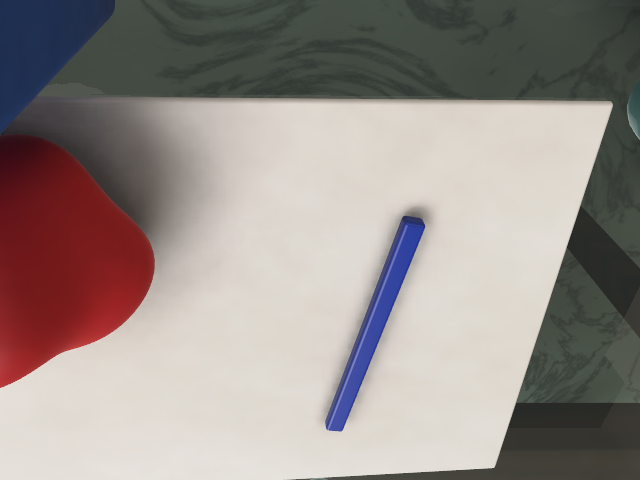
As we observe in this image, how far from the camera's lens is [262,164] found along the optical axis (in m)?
0.257

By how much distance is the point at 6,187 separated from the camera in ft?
0.653

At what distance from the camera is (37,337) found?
0.196 meters

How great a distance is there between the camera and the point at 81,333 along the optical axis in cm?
22.1

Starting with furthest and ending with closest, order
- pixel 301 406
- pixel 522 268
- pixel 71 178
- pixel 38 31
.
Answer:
pixel 301 406, pixel 522 268, pixel 71 178, pixel 38 31

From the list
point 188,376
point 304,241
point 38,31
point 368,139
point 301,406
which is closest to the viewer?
point 38,31

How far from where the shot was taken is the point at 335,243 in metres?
0.284

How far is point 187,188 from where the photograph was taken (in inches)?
10.25

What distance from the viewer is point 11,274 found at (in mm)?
190

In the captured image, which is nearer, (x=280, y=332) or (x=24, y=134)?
(x=24, y=134)

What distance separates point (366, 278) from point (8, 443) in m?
0.233

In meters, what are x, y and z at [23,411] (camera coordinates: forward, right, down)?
(0.327, -0.167, 0.097)

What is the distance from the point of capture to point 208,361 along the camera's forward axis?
12.56 inches

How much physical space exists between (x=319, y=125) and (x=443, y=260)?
0.098 metres

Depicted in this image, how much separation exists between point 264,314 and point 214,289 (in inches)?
1.20

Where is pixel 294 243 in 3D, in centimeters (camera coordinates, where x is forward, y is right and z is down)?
(28.2, -1.2, 0.2)

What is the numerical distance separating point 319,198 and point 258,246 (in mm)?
39

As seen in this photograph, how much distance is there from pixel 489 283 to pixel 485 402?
0.309ft

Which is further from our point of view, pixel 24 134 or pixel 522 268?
pixel 522 268

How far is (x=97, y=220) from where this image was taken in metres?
0.216

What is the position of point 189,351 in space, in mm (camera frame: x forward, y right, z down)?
(314, -71, 60)

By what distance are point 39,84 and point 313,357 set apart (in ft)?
0.722
